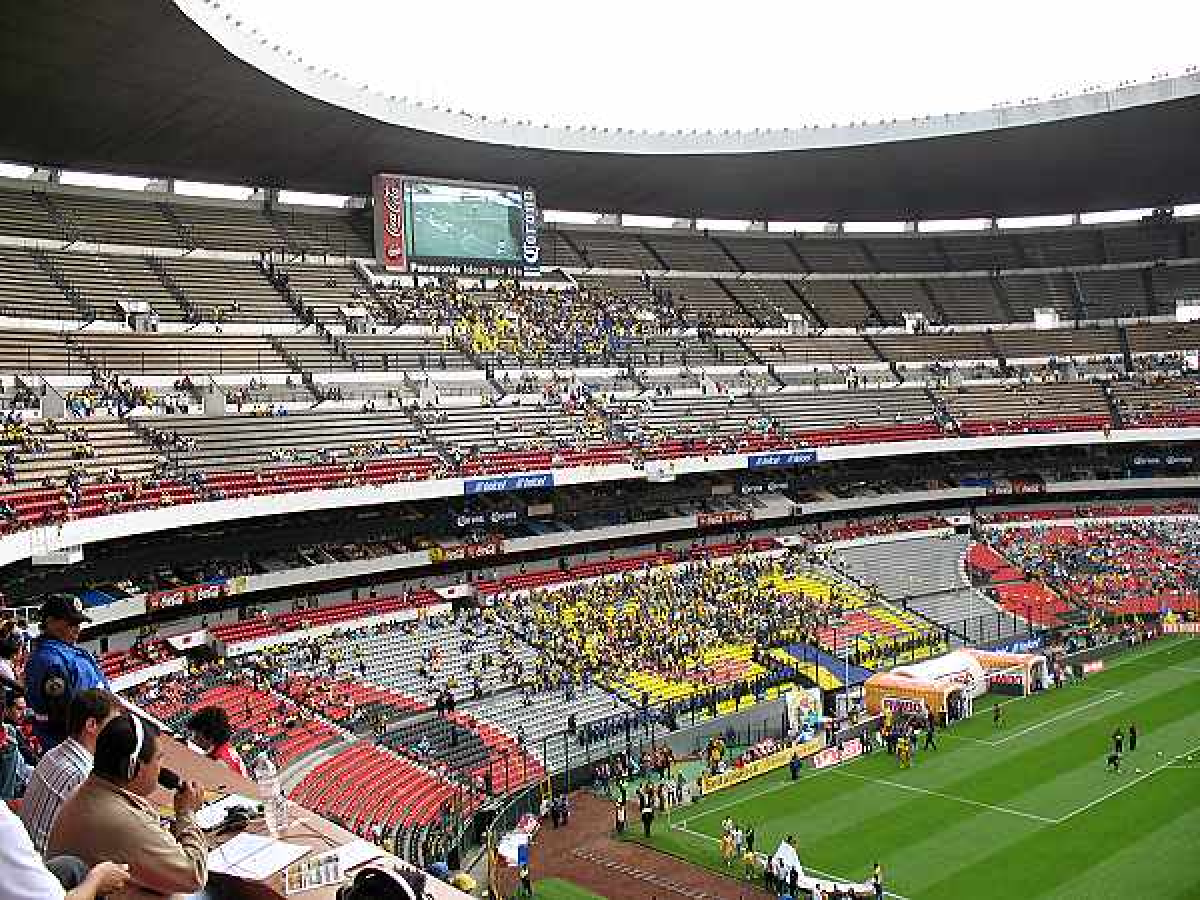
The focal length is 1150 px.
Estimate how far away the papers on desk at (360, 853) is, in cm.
649.2
